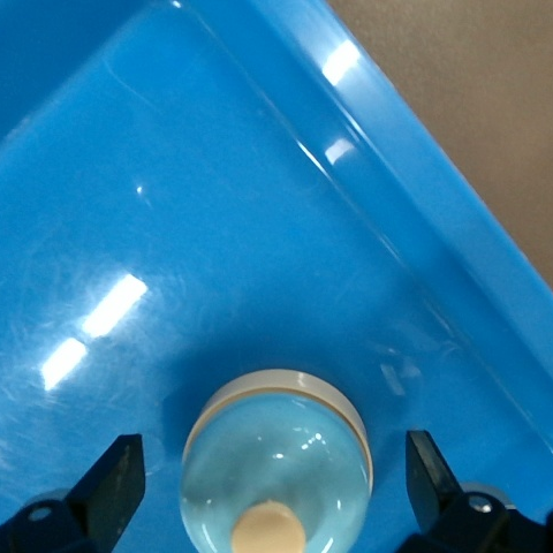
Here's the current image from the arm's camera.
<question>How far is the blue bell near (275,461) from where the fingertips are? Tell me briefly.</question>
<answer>Straight-line range from the fingertips to the blue bell near (275,461): 40 mm.</answer>
